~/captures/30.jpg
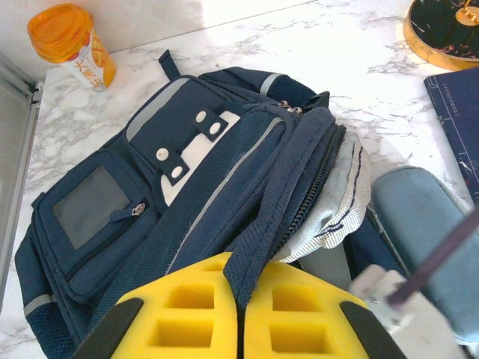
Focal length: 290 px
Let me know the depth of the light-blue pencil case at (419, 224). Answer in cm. 30 centimeters
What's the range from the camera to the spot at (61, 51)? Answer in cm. 42 centimeters
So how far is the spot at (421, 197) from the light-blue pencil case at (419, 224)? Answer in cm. 3 centimeters
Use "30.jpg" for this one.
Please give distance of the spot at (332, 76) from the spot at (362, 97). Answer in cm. 6 centimeters
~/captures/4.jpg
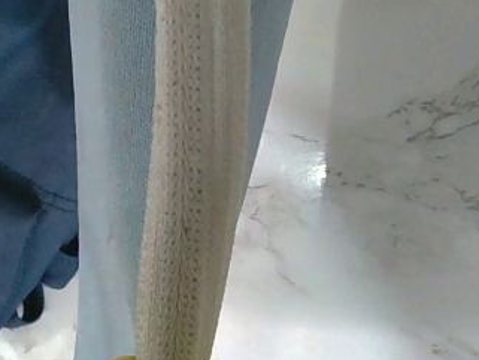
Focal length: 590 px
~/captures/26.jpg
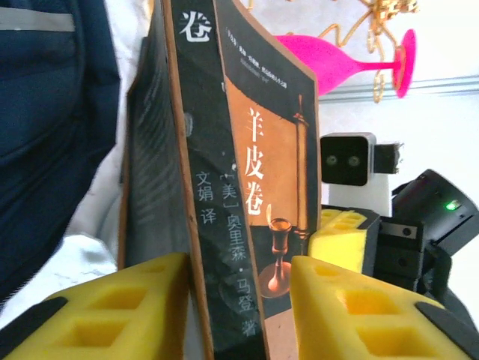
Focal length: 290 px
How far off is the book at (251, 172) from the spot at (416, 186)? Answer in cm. 22 centimeters
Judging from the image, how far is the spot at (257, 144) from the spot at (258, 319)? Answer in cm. 8 centimeters
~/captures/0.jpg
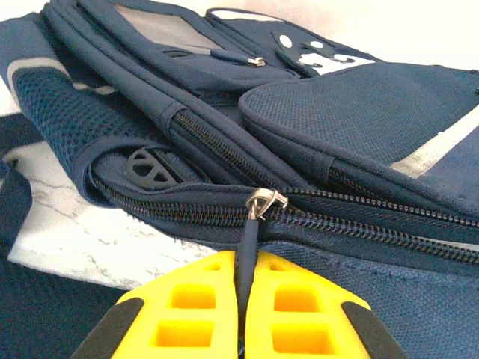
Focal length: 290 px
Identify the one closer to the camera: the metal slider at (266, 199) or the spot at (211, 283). The spot at (211, 283)
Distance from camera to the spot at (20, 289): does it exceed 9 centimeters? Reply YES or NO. YES
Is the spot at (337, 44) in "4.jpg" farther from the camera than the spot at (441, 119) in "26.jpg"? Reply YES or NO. NO
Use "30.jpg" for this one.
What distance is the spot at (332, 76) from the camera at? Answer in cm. 43 centimeters
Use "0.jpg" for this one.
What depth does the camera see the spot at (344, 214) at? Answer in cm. 10 centimeters
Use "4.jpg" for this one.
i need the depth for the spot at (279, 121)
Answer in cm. 18 centimeters
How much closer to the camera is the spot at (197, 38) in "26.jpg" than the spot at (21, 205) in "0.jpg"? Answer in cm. 11 centimeters
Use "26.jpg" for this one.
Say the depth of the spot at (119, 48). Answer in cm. 31 centimeters
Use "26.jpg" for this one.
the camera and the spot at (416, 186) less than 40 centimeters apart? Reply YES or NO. YES
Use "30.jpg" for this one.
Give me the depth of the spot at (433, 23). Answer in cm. 40 centimeters
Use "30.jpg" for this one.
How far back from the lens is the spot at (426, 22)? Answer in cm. 41 centimeters
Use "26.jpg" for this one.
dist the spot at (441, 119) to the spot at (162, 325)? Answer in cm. 90 centimeters
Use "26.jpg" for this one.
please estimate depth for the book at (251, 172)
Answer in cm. 13 centimeters
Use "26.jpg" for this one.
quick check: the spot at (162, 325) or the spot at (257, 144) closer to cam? The spot at (162, 325)
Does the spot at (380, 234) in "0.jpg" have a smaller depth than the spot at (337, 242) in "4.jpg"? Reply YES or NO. YES
